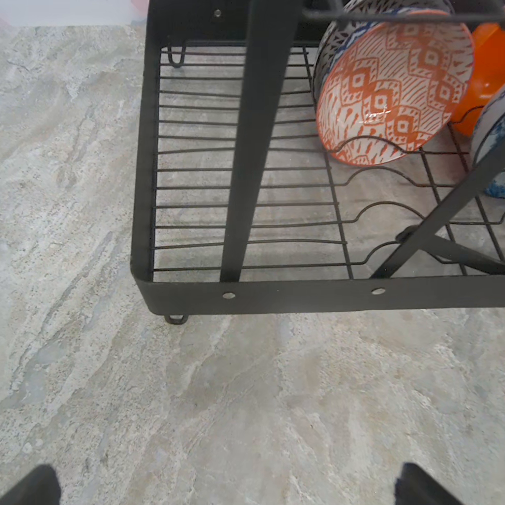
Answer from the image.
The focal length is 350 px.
does the orange-patterned bowl seen at (x=393, y=89) fall within 200 mm of gripper tips
Yes or no?
No
